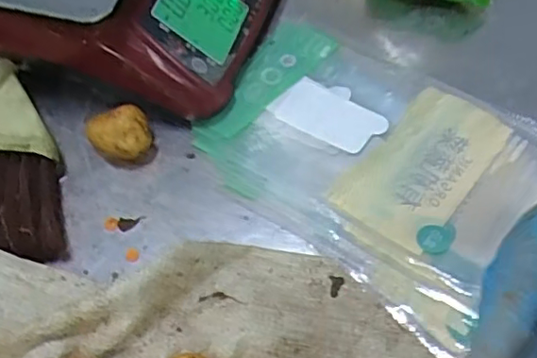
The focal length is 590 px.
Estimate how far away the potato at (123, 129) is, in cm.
59.1
